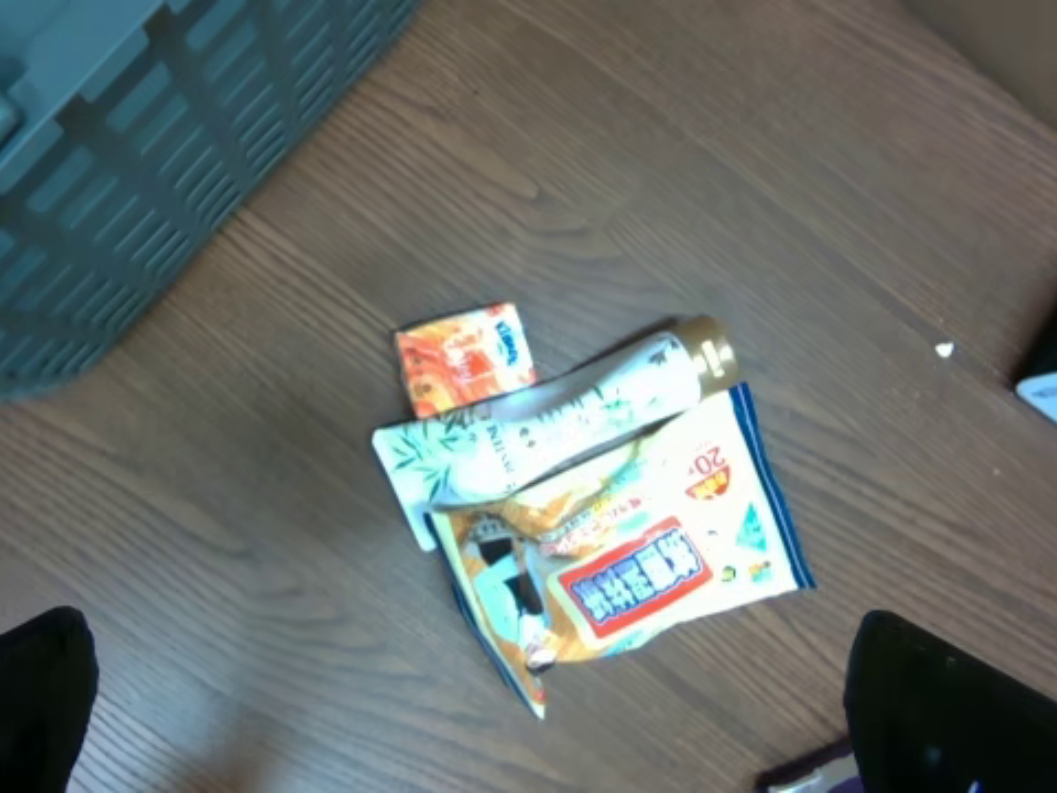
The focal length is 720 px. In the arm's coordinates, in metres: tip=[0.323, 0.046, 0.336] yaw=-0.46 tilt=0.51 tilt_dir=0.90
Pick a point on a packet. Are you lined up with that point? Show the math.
Packet: at (465, 353)
Where the gripper would land: (394, 476)
Gap right in the picture: about 0.040 m
Gap up in the picture: about 0.072 m
Picture right, in the arm's axes = (cos(yaw), sin(yaw)) = (cos(-0.46), sin(-0.46)) = (0.896, -0.444)
Picture up, in the arm's axes = (-sin(yaw), cos(yaw)) = (0.444, 0.896)
Move = gap right * picture right + gap up * picture up = 0.040 * (0.896, -0.444) + 0.072 * (0.444, 0.896) = (0.068, 0.047) m
Goal = tip + move = (0.323, 0.046) + (0.068, 0.047) = (0.391, 0.093) m
Distance to move = sqrt(0.068^2 + 0.047^2) = 0.083 m
Lined up (within 0.02 m)? 0.083 >= 0.02, so no
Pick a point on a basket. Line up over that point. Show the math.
Basket: at (14, 146)
Where the gripper would land: (394, 476)
Gap right in the picture: about -0.110 m
Gap up in the picture: about 0.105 m
Picture right, in the arm's axes = (cos(yaw), sin(yaw)) = (cos(-0.46), sin(-0.46)) = (0.896, -0.444)
Picture up, in the arm's axes = (-sin(yaw), cos(yaw)) = (0.444, 0.896)
Move = gap right * picture right + gap up * picture up = -0.110 * (0.896, -0.444) + 0.105 * (0.444, 0.896) = (-0.052, 0.143) m
Goal = tip + move = (0.323, 0.046) + (-0.052, 0.143) = (0.271, 0.189) m
Distance to move = sqrt((-0.052)^2 + 0.143^2) = 0.152 m
Lined up to begin with (within 0.02 m)? 0.152 >= 0.02, so no
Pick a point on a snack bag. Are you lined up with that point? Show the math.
Snack bag: at (637, 542)
Where the gripper would land: (394, 476)
Gap right in the picture: about 0.141 m
Gap up in the picture: about -0.037 m
Picture right, in the arm's axes = (cos(yaw), sin(yaw)) = (cos(-0.46), sin(-0.46)) = (0.896, -0.444)
Picture up, in the arm's axes = (-sin(yaw), cos(yaw)) = (0.444, 0.896)
Move = gap right * picture right + gap up * picture up = 0.141 * (0.896, -0.444) + (-0.037) * (0.444, 0.896) = (0.110, -0.096) m
Goal = tip + move = (0.323, 0.046) + (0.110, -0.096) = (0.433, -0.050) m
Distance to move = sqrt(0.110^2 + (-0.096)^2) = 0.146 m
Lined up (within 0.02 m)? 0.146 >= 0.02, so no
